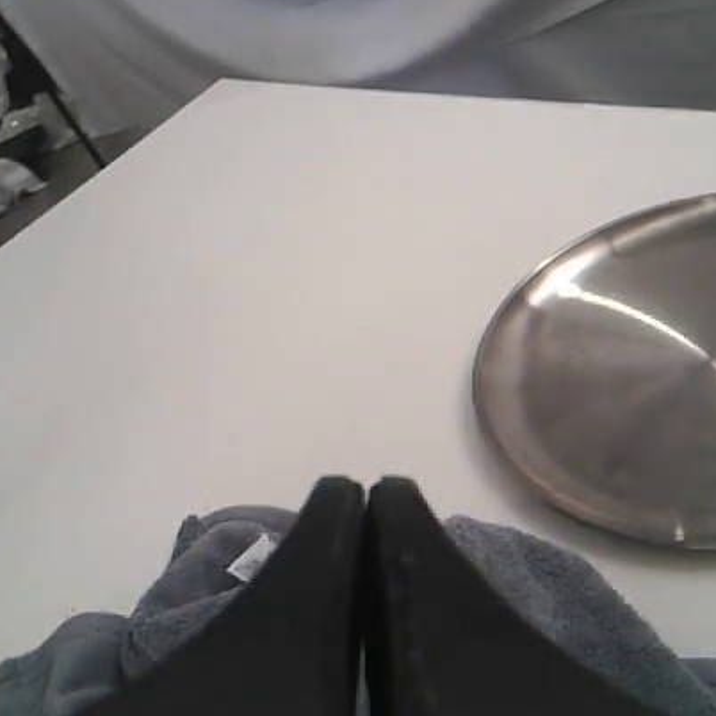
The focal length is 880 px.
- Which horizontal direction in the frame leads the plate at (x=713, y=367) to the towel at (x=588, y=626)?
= left
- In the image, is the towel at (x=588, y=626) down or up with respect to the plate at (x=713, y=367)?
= down
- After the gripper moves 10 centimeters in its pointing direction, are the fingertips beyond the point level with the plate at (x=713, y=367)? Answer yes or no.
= no
